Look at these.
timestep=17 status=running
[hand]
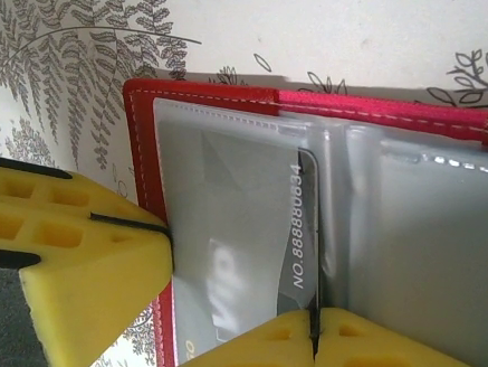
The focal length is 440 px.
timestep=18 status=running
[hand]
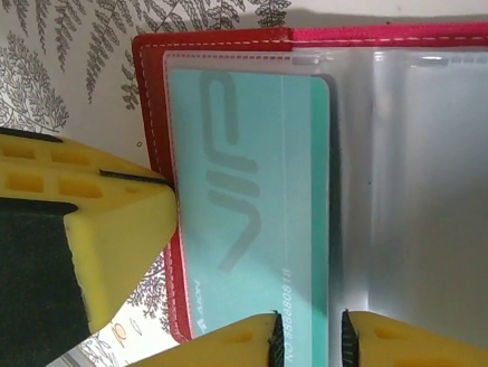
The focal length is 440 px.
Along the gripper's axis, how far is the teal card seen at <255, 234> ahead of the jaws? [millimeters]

approx. 25 mm

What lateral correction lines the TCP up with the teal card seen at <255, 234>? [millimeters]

left 15 mm

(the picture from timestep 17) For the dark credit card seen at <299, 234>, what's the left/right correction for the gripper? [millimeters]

left 3 mm

